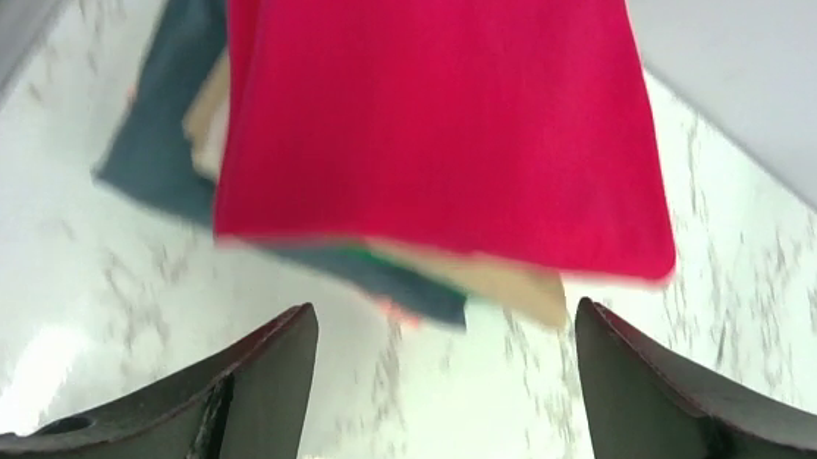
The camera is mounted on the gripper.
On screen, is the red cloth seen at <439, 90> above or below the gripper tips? above
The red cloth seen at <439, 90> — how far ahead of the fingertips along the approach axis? 14.0cm
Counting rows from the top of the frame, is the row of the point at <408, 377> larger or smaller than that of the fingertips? larger
